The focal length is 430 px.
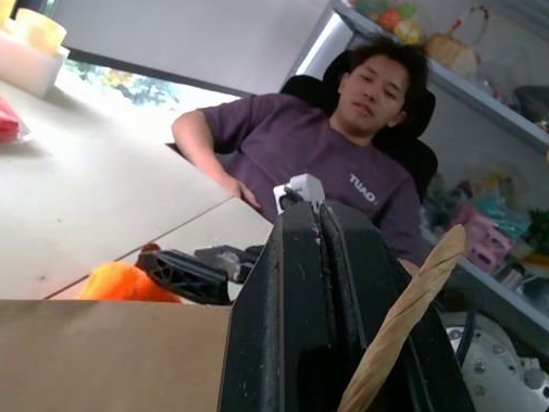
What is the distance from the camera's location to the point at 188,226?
1.702 ft

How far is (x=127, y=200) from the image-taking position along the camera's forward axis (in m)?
0.485

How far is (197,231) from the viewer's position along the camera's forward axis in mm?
521

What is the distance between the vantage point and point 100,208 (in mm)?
441

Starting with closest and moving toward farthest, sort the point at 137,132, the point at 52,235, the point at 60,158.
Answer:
the point at 52,235, the point at 60,158, the point at 137,132

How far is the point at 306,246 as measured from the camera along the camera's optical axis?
0.243 ft

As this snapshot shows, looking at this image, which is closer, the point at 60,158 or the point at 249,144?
the point at 60,158

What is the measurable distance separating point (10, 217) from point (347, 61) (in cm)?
98.9

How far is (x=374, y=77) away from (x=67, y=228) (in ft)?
2.713

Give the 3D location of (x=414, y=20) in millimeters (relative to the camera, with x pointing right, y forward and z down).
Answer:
(461, 1379, -612)

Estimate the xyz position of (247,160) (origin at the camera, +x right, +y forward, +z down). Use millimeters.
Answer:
(-65, 1022, -110)

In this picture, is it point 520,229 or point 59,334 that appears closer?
point 59,334

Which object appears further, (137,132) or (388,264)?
(137,132)

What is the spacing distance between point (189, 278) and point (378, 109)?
32.55 inches

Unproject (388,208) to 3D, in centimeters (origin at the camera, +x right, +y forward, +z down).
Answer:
(26.8, 101.0, 0.5)

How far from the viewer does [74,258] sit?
1.173 ft

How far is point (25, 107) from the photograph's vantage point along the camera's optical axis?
0.527 meters

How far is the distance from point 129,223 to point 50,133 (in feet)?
0.548

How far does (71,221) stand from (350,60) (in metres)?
0.899

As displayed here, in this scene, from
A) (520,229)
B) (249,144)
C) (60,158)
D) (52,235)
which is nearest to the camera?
(52,235)

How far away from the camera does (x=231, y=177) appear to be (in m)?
0.908

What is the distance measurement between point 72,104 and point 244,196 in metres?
0.387

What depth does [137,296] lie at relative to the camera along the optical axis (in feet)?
0.935
